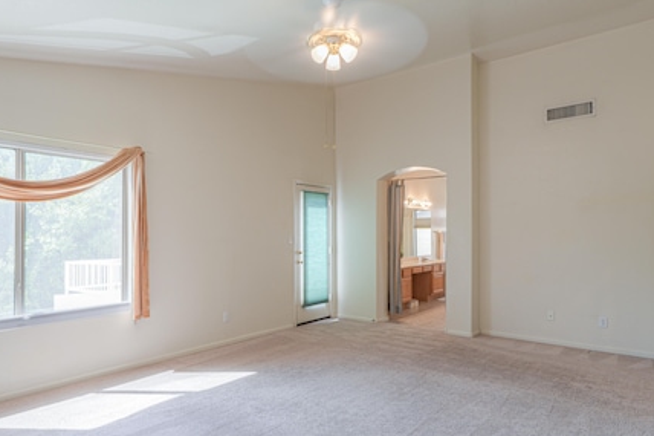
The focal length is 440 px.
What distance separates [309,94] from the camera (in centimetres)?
686

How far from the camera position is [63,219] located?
3.83 metres

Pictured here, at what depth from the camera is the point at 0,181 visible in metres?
3.29

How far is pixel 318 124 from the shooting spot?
275 inches

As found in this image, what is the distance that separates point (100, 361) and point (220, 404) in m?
1.49

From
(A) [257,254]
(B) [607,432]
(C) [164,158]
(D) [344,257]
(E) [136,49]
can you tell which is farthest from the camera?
(D) [344,257]

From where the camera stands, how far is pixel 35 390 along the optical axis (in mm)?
3460

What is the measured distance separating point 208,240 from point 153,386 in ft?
6.21

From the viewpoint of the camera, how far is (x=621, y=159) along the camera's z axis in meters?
5.34

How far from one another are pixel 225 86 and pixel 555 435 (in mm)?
4817

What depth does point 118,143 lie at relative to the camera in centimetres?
425

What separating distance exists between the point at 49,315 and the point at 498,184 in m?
5.45

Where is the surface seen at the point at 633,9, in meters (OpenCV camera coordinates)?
(2.99, -2.05, 4.87)

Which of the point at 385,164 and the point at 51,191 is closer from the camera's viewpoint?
the point at 51,191

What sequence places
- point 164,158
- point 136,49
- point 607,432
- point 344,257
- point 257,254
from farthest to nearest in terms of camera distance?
point 344,257, point 257,254, point 164,158, point 136,49, point 607,432

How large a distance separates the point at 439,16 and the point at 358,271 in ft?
12.4

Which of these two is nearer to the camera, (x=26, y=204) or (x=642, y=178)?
(x=26, y=204)

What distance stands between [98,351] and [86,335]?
21 centimetres

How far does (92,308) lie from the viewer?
13.0 ft

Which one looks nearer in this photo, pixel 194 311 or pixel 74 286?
pixel 74 286

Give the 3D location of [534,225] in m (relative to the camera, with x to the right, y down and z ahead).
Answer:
(2.52, 0.11, 5.81)

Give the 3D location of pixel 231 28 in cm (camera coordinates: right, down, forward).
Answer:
(-85, -165, 381)

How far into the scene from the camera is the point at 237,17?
361 centimetres
